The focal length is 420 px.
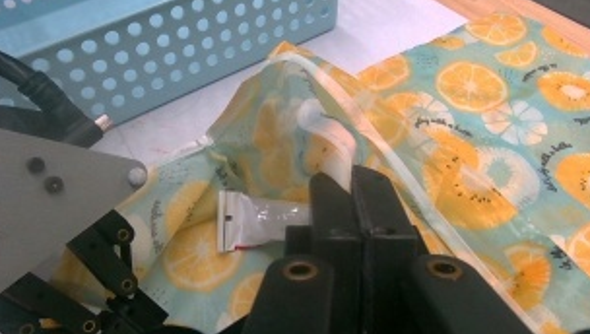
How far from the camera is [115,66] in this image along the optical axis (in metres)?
0.28

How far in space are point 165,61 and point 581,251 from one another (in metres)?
0.29

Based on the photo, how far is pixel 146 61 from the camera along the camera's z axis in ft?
0.96

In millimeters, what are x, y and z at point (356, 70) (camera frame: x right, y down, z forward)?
(49, -76, 336)

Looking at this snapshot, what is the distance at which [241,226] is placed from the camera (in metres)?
0.24

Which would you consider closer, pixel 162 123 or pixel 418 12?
pixel 162 123

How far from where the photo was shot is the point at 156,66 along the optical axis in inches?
11.83

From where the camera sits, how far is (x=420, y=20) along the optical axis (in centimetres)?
37.1

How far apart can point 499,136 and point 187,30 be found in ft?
0.74

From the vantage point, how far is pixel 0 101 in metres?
0.26

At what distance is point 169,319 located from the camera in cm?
22.5

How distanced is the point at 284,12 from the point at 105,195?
0.762ft

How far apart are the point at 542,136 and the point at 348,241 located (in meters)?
0.25

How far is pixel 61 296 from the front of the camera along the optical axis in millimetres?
171

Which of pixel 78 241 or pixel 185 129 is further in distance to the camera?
pixel 185 129

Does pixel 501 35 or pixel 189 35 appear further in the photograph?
pixel 501 35

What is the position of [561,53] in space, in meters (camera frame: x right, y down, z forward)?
(0.207, -0.088, 0.320)

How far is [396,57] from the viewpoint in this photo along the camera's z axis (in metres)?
0.33

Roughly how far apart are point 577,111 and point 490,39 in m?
0.09

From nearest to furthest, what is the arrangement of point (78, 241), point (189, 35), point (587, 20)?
point (78, 241) → point (189, 35) → point (587, 20)

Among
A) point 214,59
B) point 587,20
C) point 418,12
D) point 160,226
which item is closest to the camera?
point 160,226

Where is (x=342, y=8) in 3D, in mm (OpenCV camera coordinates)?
(44, -145, 389)

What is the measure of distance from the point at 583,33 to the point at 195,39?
340 millimetres
